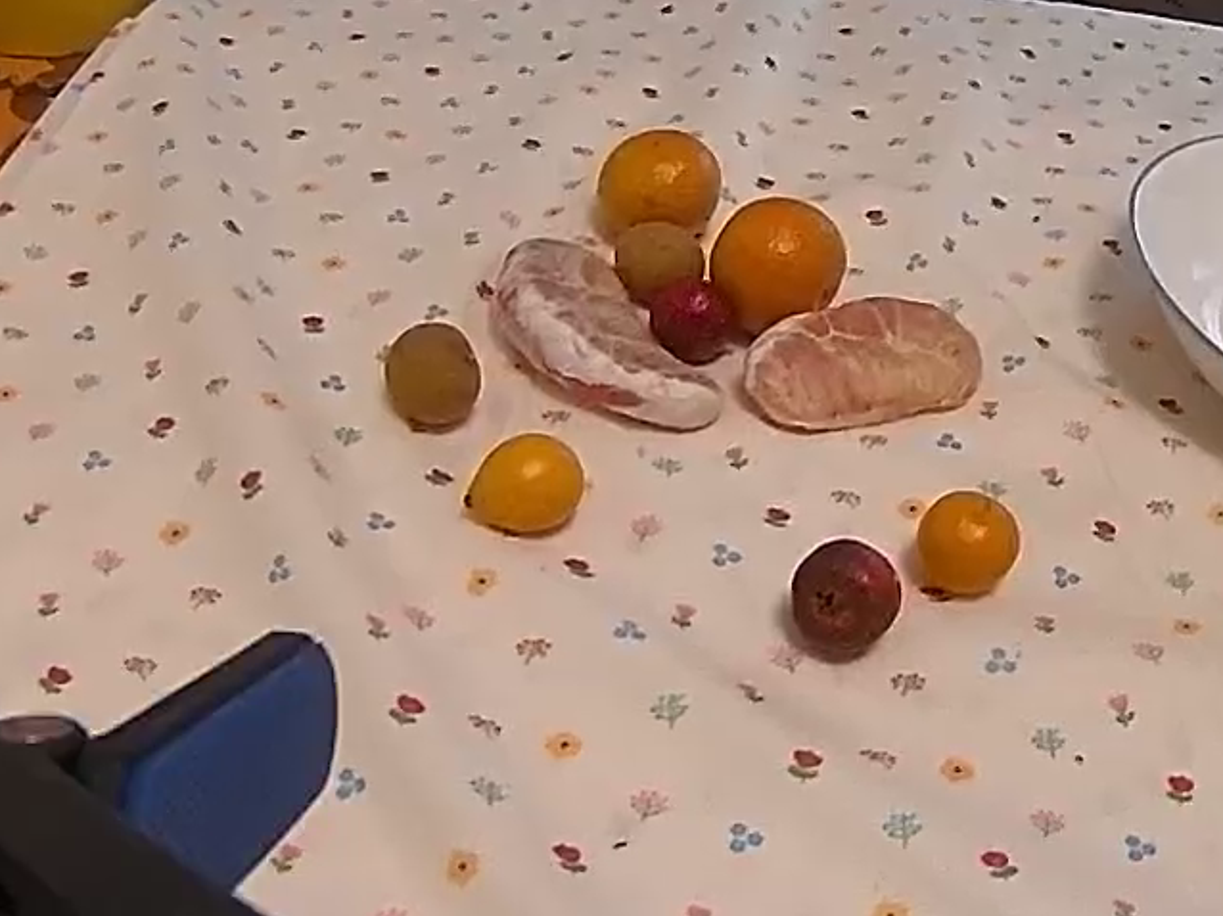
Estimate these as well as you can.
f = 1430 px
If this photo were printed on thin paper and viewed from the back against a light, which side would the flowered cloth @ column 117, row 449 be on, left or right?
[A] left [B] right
[B]
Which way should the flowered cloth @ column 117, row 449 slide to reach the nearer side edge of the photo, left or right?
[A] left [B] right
[A]
